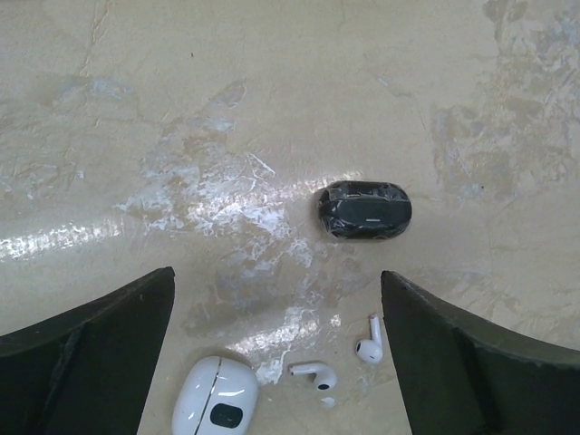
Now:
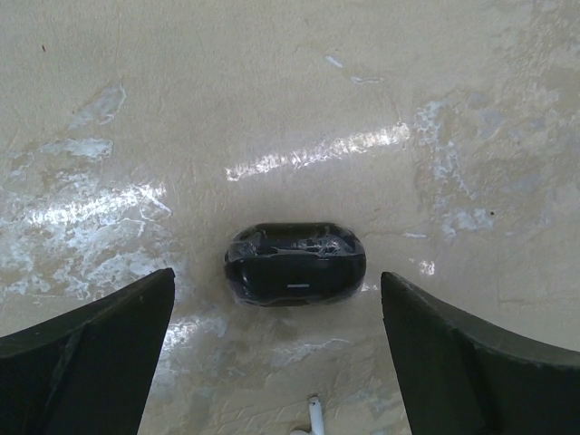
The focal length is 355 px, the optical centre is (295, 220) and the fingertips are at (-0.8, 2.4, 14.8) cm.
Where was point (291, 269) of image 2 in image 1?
[369, 207]
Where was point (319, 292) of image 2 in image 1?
[386, 225]
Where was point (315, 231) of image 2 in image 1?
[382, 185]
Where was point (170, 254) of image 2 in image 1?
[273, 204]
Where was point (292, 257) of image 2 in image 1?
[370, 200]
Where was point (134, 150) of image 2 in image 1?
[251, 128]
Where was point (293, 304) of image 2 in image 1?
[366, 236]
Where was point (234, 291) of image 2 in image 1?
[325, 226]
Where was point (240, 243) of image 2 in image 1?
[335, 189]
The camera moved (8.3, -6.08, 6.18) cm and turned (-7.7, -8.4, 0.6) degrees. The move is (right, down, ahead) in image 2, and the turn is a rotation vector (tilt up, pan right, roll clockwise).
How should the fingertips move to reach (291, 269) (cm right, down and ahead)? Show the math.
Same point in image 1: (369, 207)
Lens distortion: small
Corrected for the turn = (369, 207) rotated by (7.7, 8.4, -0.6) degrees = (427, 156)
Parallax in x = 427 − 291 = 136 px
Pixels from centre = 427 − 295 = 132 px
Depth = (focal length × move right − pixels from centre × move ahead) / parallax = (355 × 8.3 − 132 × 6.18) / 136 = (2946.5 − 815.76) / 136 = 2130.74 / 136 = 15.7 cm
Right of the camera = (x − centre x) × depth / focal length = (291 − 295) × 15.7 / 355 = -0.2 cm
Down from the camera = (y − centre y) × depth / focal length = (269 − 220) × 15.7 / 355 = 2.2 cm
From the fingertips = (right, down, depth) − fingertips = (-0.2, 2.2, 15.7) − (-0.8, 2.4, 14.8) = (0.6, -0.2, 0.9) cm
Is that point where the fingertips would close? maybe
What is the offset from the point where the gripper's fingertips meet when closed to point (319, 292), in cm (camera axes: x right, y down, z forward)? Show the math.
Same point in image 1: (386, 225)
Lens distortion: small
Corrected for the turn = (386, 225) rotated by (7.7, 8.4, -0.6) degrees = (445, 175)
Parallax in x = 445 − 319 = 126 px
Pixels from centre = 445 − 295 = 150 px
Depth = (focal length × move right − pixels from centre × move ahead) / parallax = (355 × 8.3 − 150 × 6.18) / 126 = (2946.5 − 927) / 126 = 2019.5 / 126 = 16.0 cm
Right of the camera = (x − centre x) × depth / focal length = (319 − 295) × 16.0 / 355 = 1.1 cm
Down from the camera = (y − centre y) × depth / focal length = (292 − 220) × 16.0 / 355 = 3.2 cm
From the fingertips = (right, down, depth) − fingertips = (1.1, 3.2, 16.0) − (-0.8, 2.4, 14.8) = (1.9, 0.8, 1.2) cm
Is that point where the fingertips would close? maybe
